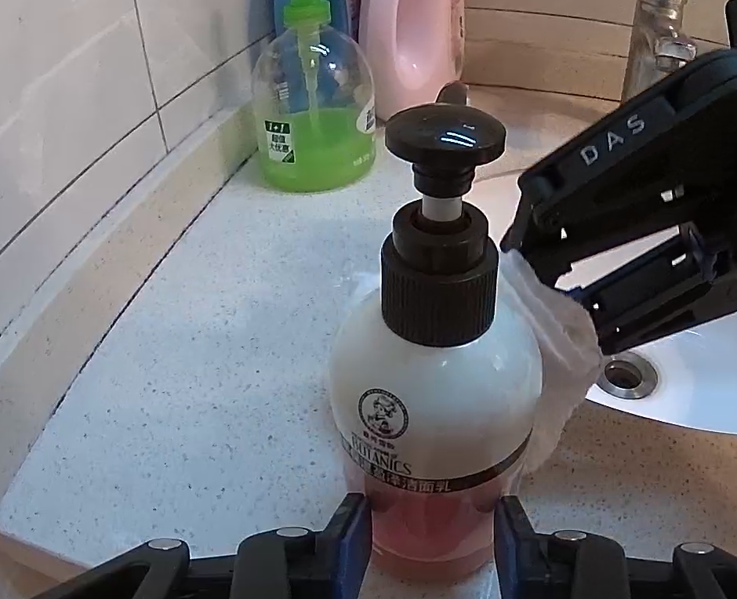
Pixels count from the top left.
(1) If I'm looking through this camera, how far away is the round-shouldered pump bottle near (436, 394) in metres?
Solution: 0.116
(2) How far is the crumpled white wipe near (561, 347) to the speckled worktop near (173, 379) in metres?
Solution: 0.187
(3) For this image, determine the depth of pixel (66, 32). (Unit: metres)
Solution: 0.253
(4) what depth is the crumpled white wipe near (561, 347) at
(Unit: metres)
Solution: 0.171
(5) The speckled worktop near (173, 379) or pixel (304, 140): which one is farther away from the camera?
Solution: pixel (304, 140)
(6) What depth would a depth sensor at the camera report for pixel (256, 549) in metres?
Solution: 0.092
(7) Say which is nearer to the lens: pixel (660, 576) or pixel (638, 115).
Solution: pixel (660, 576)
